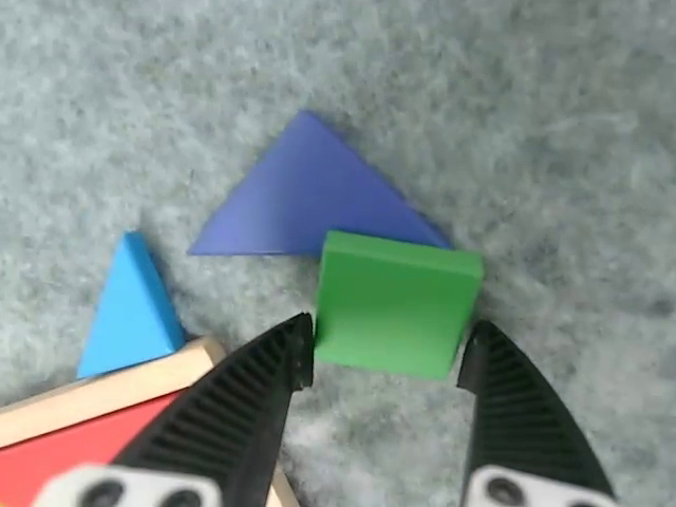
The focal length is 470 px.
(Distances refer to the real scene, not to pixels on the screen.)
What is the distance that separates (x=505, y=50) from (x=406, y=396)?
0.302 feet

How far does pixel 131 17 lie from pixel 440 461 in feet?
0.476

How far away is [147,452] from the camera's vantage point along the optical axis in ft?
0.262

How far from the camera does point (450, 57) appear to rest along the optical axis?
4.40 inches

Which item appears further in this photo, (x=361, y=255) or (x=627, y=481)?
(x=627, y=481)

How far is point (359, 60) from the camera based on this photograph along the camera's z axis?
0.378 feet

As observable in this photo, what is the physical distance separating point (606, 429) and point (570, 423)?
48mm

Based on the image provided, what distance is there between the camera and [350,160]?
113 millimetres

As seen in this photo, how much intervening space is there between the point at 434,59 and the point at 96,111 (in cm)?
9.0

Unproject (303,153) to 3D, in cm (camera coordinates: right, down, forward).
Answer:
(-1.1, -2.4, 11.5)

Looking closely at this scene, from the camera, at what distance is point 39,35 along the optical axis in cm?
12.7

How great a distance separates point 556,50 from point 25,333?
0.555 ft

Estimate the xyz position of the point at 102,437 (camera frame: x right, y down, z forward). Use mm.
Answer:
(-73, 54, 141)

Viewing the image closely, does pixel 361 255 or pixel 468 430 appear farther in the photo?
pixel 468 430

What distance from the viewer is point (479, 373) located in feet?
0.347

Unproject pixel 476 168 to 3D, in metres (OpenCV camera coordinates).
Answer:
(0.031, -0.021, 0.116)

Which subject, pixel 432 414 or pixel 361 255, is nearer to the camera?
pixel 361 255

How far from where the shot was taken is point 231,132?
12.4 cm

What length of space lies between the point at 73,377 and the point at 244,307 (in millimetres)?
63

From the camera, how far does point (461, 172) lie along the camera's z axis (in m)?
0.117

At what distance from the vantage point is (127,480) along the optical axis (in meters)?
0.072
